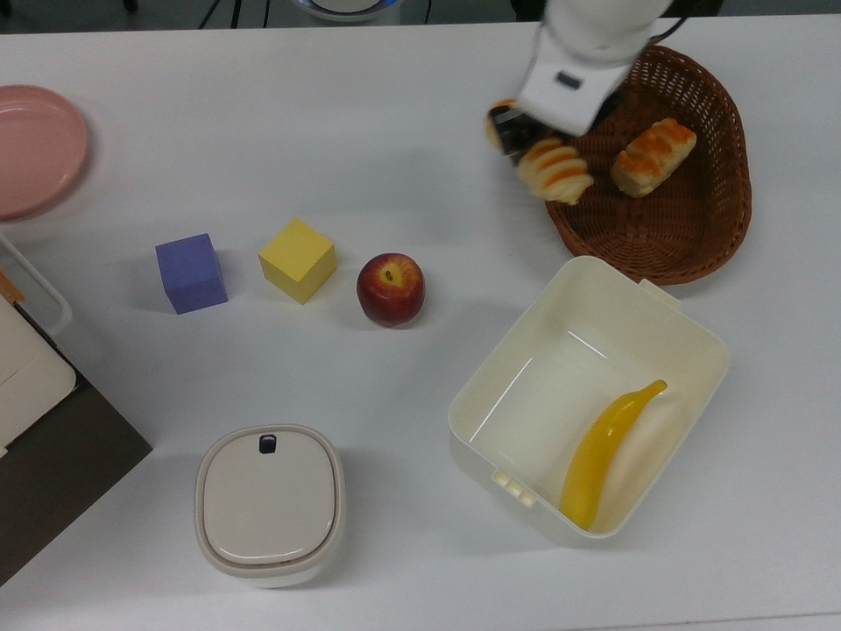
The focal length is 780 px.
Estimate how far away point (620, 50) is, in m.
0.624
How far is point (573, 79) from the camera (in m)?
0.641
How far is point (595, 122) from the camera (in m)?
0.808
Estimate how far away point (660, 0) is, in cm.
57.2
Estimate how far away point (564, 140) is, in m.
0.832
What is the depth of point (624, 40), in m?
0.616
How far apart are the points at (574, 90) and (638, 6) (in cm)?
8.6
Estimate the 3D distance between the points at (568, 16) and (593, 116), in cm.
8.1
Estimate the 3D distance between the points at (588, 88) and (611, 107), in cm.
15.7
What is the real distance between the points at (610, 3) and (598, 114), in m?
0.229
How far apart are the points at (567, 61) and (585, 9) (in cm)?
5.2
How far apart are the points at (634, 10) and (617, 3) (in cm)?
1.5
